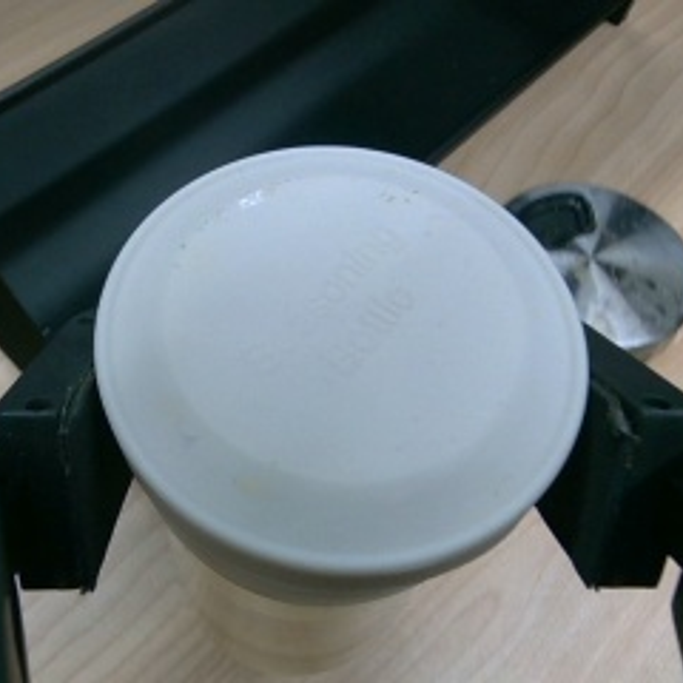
Does the round silver lid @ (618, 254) miss out on being the less distant of it and the white-lidded jar from the lens?
yes
In standard image pixel coordinates, would the check x(the white-lidded jar) < x(the round silver lid) pass?
yes
If someone denied that the white-lidded jar is nearer the camera than the round silver lid, would they be right or wrong?
wrong
Numbering the items starting from the image's right edge, which gets number 1, the white-lidded jar or the round silver lid?
the round silver lid
